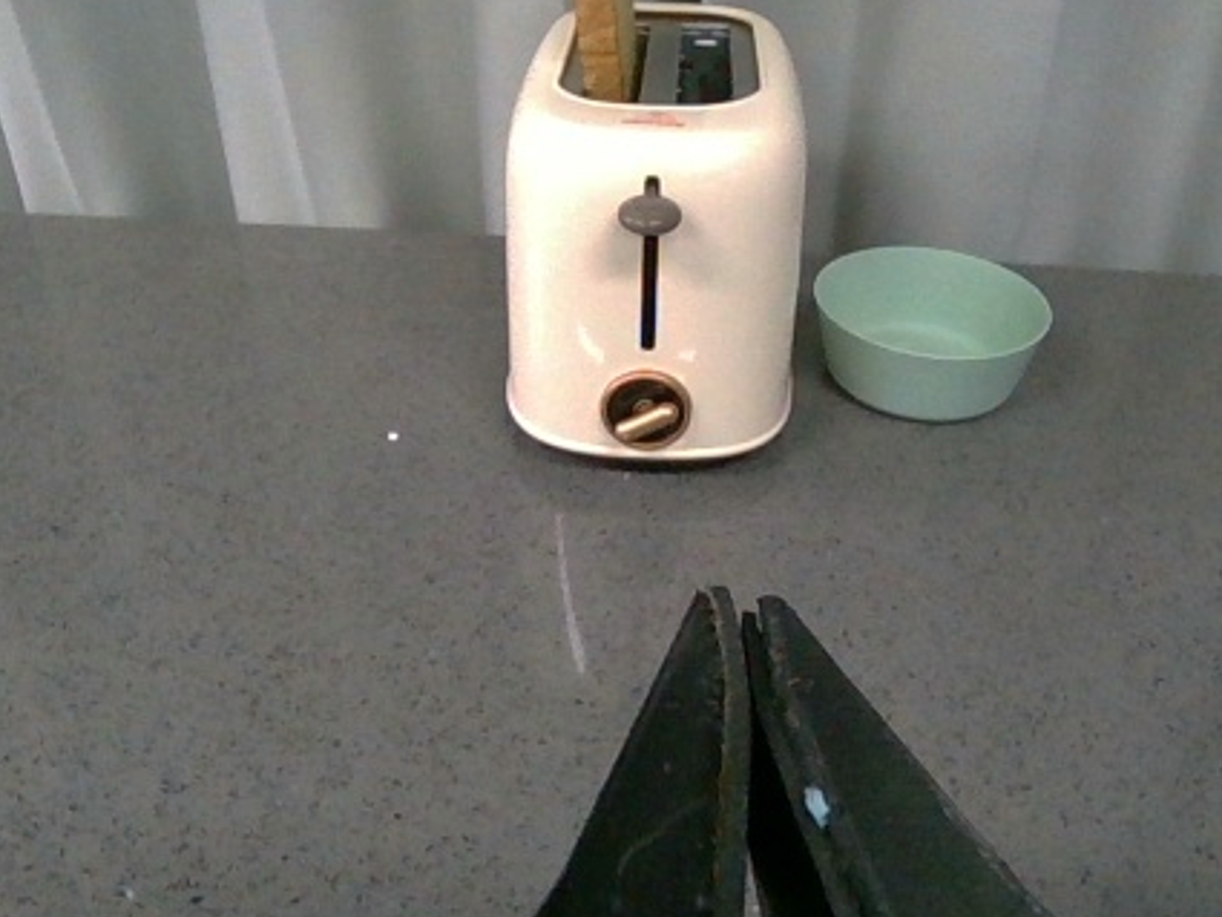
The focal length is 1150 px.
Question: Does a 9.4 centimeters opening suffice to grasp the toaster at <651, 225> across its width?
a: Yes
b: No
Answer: b

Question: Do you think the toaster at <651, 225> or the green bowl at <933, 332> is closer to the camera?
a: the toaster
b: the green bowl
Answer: a

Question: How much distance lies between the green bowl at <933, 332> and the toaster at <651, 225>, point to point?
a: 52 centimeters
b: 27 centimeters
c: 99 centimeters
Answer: b

